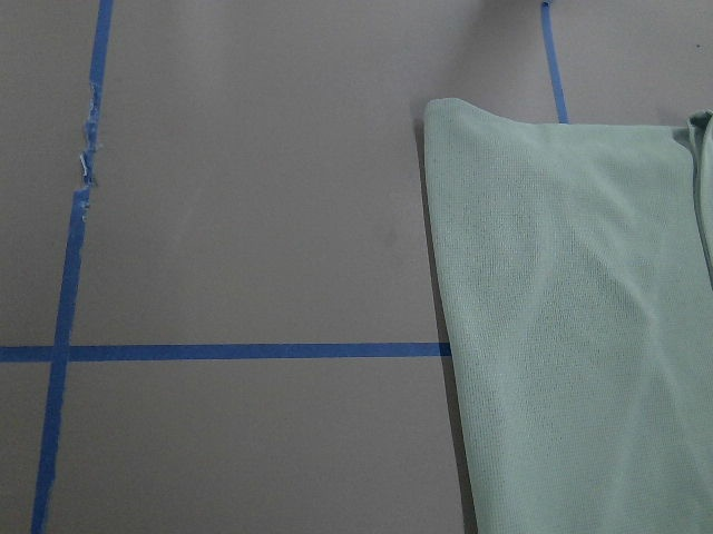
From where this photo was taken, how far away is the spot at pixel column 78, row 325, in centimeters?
around 33.1 centimeters
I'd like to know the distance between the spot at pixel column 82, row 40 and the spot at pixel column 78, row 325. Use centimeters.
around 22.1 centimeters
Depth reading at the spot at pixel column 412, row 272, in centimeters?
around 39.4 centimeters
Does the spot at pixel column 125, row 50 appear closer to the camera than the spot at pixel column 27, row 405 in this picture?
no
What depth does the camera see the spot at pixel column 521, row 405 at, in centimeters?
around 37.8 centimeters
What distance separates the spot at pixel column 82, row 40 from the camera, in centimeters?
around 39.3 centimeters
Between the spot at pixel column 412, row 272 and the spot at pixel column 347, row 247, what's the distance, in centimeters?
around 5.3 centimeters
